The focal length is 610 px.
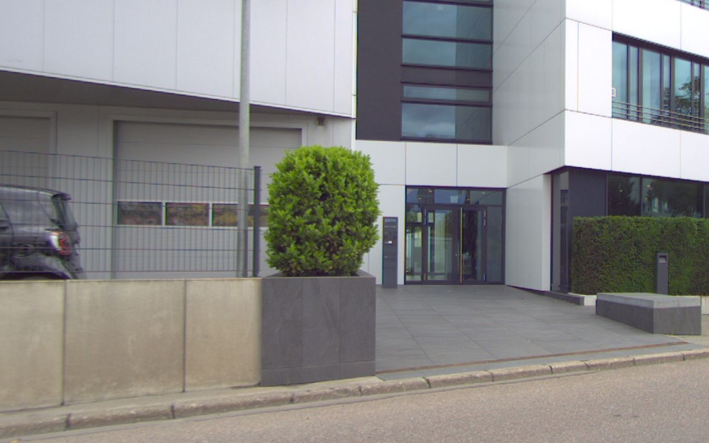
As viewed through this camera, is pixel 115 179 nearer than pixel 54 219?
No

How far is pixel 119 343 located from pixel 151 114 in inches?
357

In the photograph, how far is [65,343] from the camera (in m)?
5.77

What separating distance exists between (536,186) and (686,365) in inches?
371

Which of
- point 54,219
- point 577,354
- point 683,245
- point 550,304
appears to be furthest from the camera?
point 683,245

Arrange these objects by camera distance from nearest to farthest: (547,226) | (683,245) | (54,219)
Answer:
(54,219) → (683,245) → (547,226)

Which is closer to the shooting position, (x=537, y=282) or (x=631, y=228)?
(x=631, y=228)

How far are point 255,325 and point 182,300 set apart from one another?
0.73 meters

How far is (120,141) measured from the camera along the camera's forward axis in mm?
14362

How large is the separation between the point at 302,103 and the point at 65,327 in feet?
29.0

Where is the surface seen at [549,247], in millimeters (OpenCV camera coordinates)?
(5341, 666, 16083)

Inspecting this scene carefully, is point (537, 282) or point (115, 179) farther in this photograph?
point (537, 282)

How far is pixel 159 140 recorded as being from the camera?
1439 centimetres

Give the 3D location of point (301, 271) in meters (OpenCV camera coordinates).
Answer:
(-0.56, 0.53, 6.85)

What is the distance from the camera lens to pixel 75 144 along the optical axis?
46.2ft

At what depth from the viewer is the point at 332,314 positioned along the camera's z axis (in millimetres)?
6645

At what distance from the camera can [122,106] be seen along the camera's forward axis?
14195 millimetres

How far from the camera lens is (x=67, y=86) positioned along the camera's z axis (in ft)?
46.3

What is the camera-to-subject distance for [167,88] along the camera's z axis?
12855mm

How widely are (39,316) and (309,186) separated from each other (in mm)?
2724

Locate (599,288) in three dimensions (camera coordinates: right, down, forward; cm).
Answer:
(511, 134, 1207)

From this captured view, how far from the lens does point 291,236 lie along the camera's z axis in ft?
22.4

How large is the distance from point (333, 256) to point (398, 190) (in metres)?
11.3
